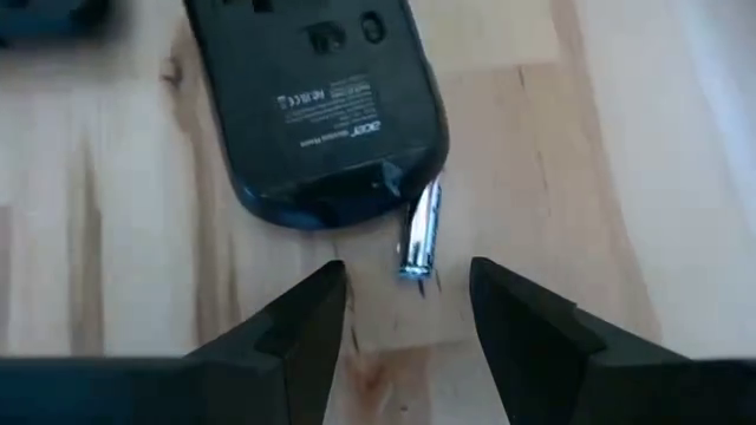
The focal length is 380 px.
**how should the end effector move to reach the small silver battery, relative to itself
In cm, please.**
0.3 cm to the right, 1.4 cm up, 0.7 cm forward

